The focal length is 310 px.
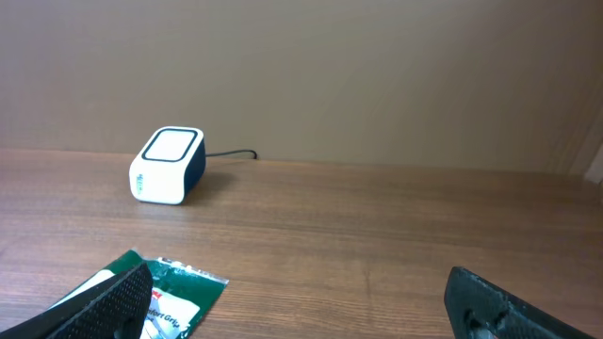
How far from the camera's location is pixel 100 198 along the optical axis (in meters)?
0.486

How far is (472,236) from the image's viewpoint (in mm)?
421

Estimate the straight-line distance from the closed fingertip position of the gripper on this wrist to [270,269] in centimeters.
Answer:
27.4

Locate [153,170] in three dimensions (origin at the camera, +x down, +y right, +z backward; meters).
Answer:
(0.004, -0.219, -0.458)

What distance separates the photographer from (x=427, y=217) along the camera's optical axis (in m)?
0.464

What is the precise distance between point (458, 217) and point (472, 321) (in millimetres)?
435

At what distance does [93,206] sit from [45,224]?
6.1 centimetres

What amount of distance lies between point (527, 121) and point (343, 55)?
14.83 inches

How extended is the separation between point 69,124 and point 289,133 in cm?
46.2

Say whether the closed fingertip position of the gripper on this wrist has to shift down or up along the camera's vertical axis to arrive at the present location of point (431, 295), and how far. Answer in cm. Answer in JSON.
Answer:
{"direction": "down", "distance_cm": 10.2}

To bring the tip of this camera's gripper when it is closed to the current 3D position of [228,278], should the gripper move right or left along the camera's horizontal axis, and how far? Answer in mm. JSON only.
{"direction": "left", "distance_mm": 78}

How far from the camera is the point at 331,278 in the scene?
34.5 centimetres

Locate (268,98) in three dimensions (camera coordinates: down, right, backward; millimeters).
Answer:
(-134, -57, -588)

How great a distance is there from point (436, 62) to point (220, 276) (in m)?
0.499

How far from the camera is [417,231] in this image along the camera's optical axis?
1.414 ft

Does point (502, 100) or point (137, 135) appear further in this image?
point (137, 135)

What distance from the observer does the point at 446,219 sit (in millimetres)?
458

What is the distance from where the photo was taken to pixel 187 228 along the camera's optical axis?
16.53 inches

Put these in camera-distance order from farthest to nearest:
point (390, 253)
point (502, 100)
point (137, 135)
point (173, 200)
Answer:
point (137, 135) > point (502, 100) > point (173, 200) > point (390, 253)

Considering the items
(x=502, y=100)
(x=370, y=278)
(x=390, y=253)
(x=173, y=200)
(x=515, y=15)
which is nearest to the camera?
(x=370, y=278)

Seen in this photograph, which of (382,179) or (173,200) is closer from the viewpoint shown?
(173,200)

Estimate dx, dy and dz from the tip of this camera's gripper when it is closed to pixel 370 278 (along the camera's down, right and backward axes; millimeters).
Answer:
(90, 82, -252)

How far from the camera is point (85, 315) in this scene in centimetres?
6.6

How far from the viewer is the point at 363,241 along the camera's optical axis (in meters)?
0.407

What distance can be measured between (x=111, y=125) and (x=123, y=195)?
8.35 inches

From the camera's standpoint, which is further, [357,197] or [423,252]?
[357,197]

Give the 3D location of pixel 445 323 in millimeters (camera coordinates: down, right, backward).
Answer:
(151, 142, -294)
